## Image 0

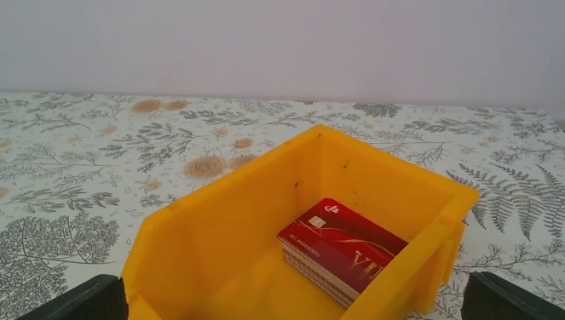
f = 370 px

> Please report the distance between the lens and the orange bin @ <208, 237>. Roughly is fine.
219 millimetres
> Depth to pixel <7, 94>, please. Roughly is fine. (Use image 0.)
551 millimetres
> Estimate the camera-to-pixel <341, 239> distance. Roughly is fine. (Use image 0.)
246 millimetres
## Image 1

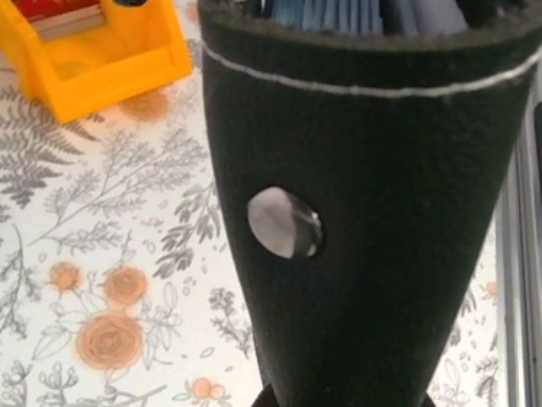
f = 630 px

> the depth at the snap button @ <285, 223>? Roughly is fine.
52 millimetres
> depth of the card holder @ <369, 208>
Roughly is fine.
47 millimetres
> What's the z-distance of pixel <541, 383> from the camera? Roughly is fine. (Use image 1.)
442 millimetres
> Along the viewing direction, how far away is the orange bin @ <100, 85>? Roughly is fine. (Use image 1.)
494 millimetres
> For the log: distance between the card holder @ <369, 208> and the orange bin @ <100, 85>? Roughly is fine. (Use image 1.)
476 millimetres
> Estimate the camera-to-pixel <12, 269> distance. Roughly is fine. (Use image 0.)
269 millimetres
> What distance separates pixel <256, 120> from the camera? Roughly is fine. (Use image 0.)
441 millimetres
